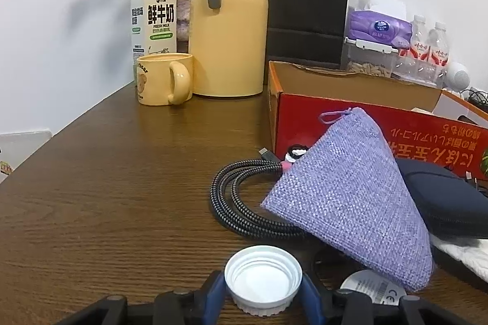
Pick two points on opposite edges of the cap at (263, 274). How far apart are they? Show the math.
True size ≈ 3.4 cm
Edges: (263, 245), (263, 315)
Size in the image = 315 - 245 = 70 px
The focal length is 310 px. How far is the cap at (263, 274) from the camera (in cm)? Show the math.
Distance = focal length · true size / size in the image = 310 · 3.4 / 70 = 15.1 cm
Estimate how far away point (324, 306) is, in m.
0.107
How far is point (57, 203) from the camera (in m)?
0.227
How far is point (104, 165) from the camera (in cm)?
28.7
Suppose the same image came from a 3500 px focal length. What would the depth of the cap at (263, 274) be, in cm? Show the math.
Distance = focal length · true size / size in the image = 3500 · 3.4 / 70 = 170.0 cm
